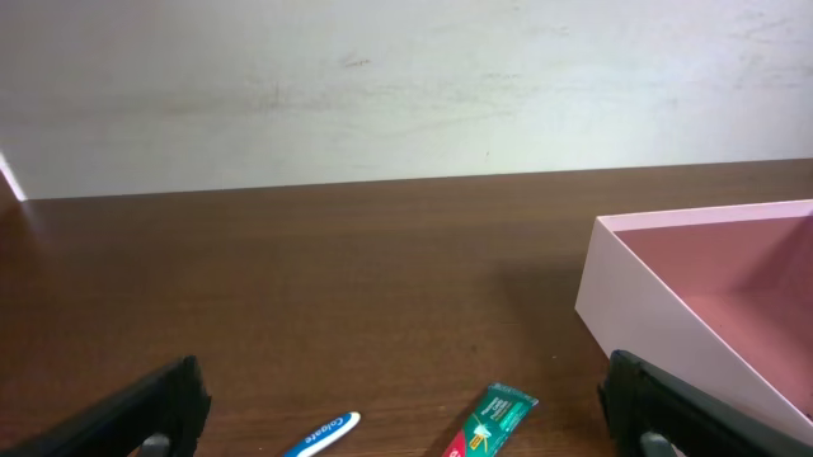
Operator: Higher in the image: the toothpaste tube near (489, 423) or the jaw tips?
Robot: the jaw tips
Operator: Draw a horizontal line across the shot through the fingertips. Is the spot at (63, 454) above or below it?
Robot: below
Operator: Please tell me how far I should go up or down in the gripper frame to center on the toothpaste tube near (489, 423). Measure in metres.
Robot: down 0.15 metres
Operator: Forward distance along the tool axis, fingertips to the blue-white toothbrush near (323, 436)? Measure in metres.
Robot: around 0.10 metres
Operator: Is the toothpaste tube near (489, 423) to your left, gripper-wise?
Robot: no
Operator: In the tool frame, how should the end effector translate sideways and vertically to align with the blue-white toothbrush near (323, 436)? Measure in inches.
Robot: left 2 inches; down 6 inches
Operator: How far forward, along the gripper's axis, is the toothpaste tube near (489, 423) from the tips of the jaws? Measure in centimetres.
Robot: around 11 centimetres
